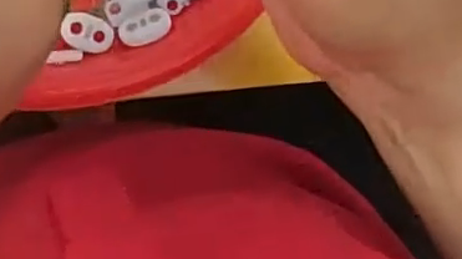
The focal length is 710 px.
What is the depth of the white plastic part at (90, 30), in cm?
29.9
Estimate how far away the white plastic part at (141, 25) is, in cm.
30.1
